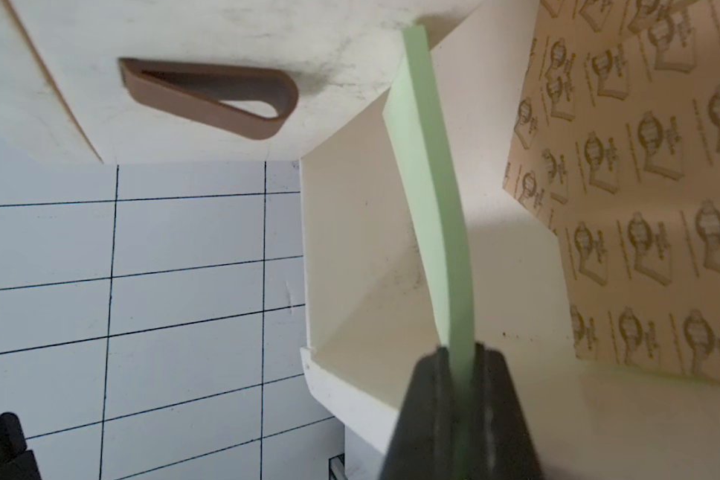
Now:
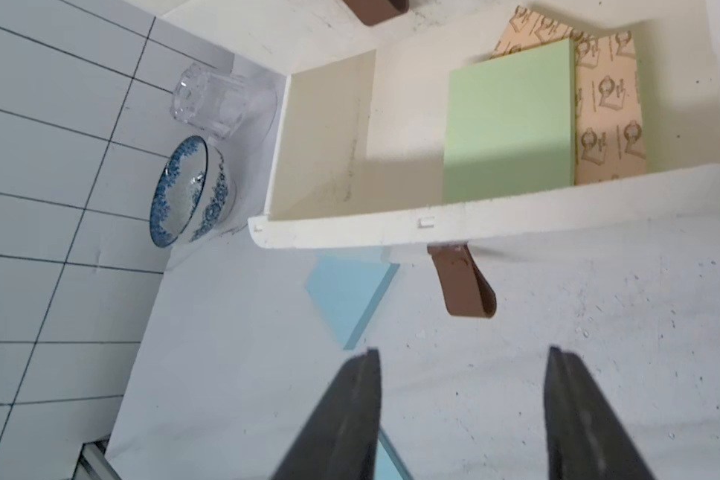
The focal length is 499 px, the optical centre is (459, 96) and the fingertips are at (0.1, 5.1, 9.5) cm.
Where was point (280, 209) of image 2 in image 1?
[324, 339]
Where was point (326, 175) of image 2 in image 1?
[383, 266]
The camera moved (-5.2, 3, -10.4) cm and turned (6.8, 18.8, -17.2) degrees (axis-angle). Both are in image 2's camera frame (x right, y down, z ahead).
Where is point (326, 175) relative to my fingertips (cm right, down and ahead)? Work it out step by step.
Same point in image 1: (383, 266)
Lens distortion: small
With the camera's turn undone = (383, 266) rotated by (-6.8, -18.8, 17.2) degrees = (124, 300)
Shift in x = 124 − 326 = -202 px
Pixels from centre = 124 − 459 = -335 px
Depth = (focal length × move right − pixels from centre × move ahead) ÷ shift = (499 × (-5.2) − (-335) × (-10.4)) ÷ (-202) = (-2594.8 − 3484) ÷ (-202) = -6078.8 ÷ (-202) = 30.1 cm
Right of the camera ≈ -8.0 cm
Down from the camera ≈ 4.4 cm
From the fingertips = (right, down, depth) − fingertips = (-8.0, 4.4, 30.1) − (0.1, 5.1, 9.5) = (-8.1, -0.7, 20.6) cm
Between the fingers? no
